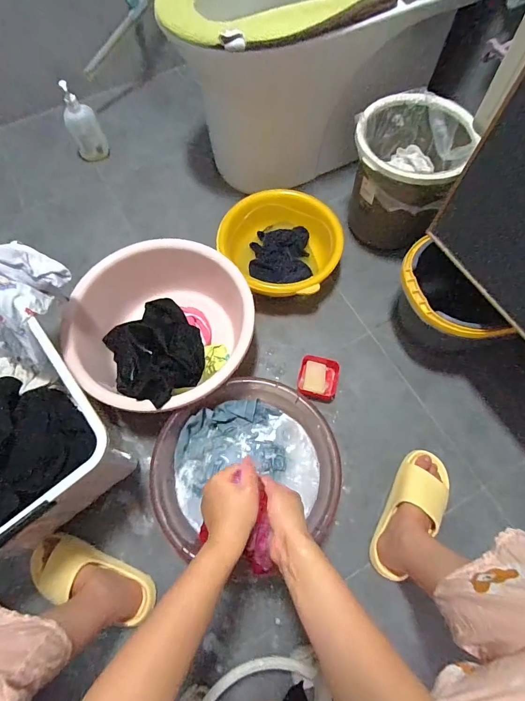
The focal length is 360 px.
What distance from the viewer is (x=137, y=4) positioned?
3.529 ft

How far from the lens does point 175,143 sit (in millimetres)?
1116

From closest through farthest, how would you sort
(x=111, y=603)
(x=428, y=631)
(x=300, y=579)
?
(x=300, y=579) < (x=111, y=603) < (x=428, y=631)

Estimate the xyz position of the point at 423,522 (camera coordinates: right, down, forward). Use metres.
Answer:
(0.290, 0.310, 0.651)

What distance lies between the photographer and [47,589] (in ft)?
2.041

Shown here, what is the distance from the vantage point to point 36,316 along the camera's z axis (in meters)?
0.603

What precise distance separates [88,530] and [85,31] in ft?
4.580

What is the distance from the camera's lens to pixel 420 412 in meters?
0.816

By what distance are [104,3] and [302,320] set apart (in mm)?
1110

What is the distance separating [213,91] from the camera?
1047 millimetres

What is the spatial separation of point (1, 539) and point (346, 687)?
1.450 feet

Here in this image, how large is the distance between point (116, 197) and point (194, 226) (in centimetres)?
27.8

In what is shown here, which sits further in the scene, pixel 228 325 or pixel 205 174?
pixel 205 174

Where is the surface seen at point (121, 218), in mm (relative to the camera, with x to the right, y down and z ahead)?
(-422, -394, 1083)

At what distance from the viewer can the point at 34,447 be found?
701mm

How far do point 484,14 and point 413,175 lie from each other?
17.46 inches

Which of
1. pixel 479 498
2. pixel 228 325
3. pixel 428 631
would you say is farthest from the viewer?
pixel 228 325

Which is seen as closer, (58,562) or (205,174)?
(58,562)

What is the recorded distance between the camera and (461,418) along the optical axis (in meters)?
0.795

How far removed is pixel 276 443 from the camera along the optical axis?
73.5 cm

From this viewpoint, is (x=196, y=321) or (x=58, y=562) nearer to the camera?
(x=58, y=562)

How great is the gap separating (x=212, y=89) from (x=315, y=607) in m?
1.235

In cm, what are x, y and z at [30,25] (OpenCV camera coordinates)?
(-67.4, -94.5, 105.3)
